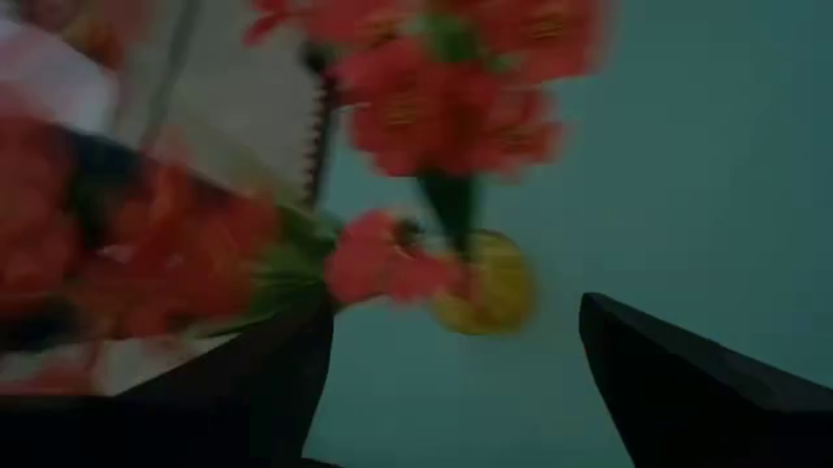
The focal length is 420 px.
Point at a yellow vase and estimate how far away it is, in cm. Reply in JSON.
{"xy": [492, 313], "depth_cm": 26.8}
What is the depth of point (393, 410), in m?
0.353
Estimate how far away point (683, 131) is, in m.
0.324
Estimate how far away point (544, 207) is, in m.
0.354
